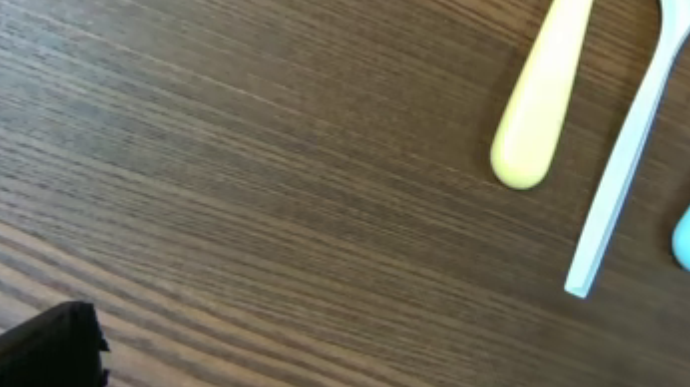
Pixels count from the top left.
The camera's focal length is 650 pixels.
Q: If grasping right here misses the yellow plastic fork at pixel (573, 26), should the retry be further to the right or left in the camera view?
A: Right.
Q: If I push the white plastic fork at pixel (655, 84) from its right side, will it move away from the centre or toward the centre of the photo?
A: Toward the centre.
Q: To tow the yellow plastic fork at pixel (573, 26) further from the centre of the photo, which side of it should the rope be tied to, left or right?
A: Right.
